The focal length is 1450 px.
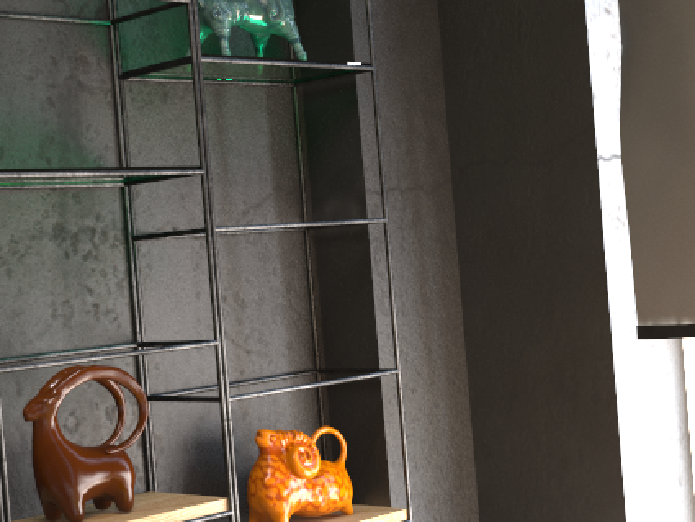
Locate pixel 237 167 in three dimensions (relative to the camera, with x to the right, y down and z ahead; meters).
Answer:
(-0.24, -0.21, 3.28)

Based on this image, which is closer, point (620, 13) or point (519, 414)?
point (620, 13)

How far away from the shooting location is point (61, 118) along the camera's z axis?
296 centimetres

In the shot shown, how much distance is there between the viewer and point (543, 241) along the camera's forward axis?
3.30 meters

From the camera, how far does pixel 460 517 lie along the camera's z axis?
136 inches

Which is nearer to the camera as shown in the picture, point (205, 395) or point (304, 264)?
point (205, 395)

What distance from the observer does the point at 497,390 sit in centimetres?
343

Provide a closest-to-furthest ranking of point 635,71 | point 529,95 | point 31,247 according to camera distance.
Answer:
point 31,247 → point 635,71 → point 529,95

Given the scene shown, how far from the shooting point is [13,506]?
2.84 meters

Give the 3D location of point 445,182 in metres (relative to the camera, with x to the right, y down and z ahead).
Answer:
(0.24, -0.19, 3.48)

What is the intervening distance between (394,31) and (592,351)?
0.87m

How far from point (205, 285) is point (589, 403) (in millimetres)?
898

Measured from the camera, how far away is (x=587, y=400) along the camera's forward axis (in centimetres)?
324

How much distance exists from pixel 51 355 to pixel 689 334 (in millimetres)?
1318

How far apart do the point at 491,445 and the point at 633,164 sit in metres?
0.79

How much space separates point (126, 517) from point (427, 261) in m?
1.03

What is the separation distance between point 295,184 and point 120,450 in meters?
0.86

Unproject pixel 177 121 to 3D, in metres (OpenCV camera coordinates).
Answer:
(-0.37, -0.30, 3.16)

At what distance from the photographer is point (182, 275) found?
3.15 meters

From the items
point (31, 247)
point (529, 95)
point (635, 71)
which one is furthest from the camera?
point (529, 95)

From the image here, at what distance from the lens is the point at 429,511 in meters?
3.38

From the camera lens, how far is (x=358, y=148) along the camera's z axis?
330 cm

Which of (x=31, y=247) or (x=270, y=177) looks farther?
(x=270, y=177)
